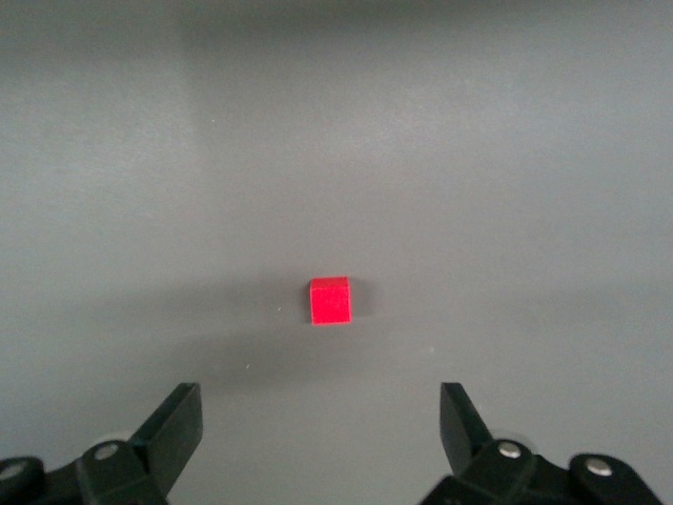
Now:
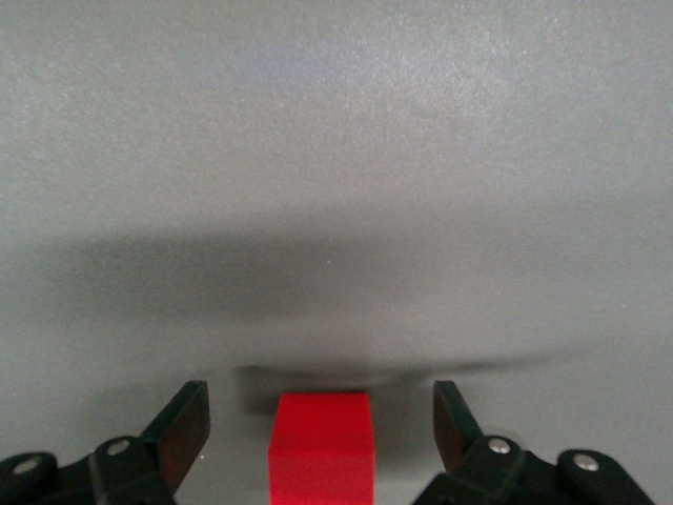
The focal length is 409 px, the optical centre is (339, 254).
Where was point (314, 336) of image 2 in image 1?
[319, 255]
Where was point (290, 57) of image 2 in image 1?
[305, 147]
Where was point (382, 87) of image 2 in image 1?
[340, 156]
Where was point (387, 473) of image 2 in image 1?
[353, 315]
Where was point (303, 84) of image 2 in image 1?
[310, 157]
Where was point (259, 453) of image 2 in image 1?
[298, 308]
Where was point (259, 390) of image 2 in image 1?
[298, 280]
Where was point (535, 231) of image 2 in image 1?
[405, 208]
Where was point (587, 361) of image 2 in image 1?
[433, 261]
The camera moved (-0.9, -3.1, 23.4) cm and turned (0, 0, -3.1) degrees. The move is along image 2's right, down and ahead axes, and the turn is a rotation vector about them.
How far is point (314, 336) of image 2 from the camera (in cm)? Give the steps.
Same point in image 1: (319, 255)
Lens distortion: small
With the camera's turn undone = (319, 255) rotated by (0, 0, 3.1) degrees = (319, 254)
Shift in y = 254 - 336 = -82 px
Pixels from centre = 254 - 254 = 0 px
Depth = (focal length × move down - pixels from centre × move ahead) / shift = (409 × (-3.1) - 0 × 23.4) / (-82) = (-1267.9 - 0) / (-82) = -1267.9 / (-82) = 15.5 cm
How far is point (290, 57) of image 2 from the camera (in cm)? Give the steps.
Same point in image 1: (305, 147)
Lens distortion: small
With the camera's turn undone = (305, 147) rotated by (0, 0, 3.1) degrees = (311, 145)
Shift in y = 145 - 57 = 88 px
Pixels from centre = 145 - 254 = -109 px
Depth = (focal length × move down - pixels from centre × move ahead) / shift = (409 × (-3.1) - (-109) × 23.4) / 88 = (-1267.9 - (-2550.6)) / 88 = 1282.7 / 88 = 14.6 cm
